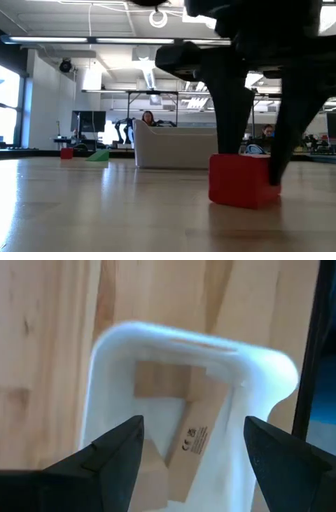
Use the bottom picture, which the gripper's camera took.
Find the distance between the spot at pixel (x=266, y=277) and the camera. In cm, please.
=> 23 centimeters.
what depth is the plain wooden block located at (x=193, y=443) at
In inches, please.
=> 8 inches.
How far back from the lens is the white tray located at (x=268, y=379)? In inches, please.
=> 9 inches.
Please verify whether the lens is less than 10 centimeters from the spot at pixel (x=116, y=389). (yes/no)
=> No.
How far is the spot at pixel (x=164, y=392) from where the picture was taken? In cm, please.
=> 22 centimeters.
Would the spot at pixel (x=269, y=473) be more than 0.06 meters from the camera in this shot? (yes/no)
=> Yes.
